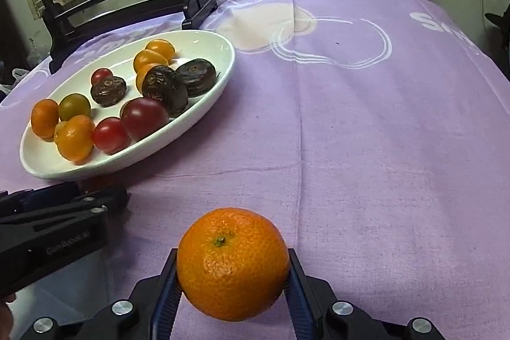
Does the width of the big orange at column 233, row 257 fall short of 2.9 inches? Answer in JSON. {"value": true}
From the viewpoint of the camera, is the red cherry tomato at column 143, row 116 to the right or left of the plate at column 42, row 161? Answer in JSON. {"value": "right"}
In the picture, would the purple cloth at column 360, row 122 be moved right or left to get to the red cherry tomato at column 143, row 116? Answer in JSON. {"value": "left"}
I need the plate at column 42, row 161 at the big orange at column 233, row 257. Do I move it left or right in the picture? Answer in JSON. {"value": "right"}
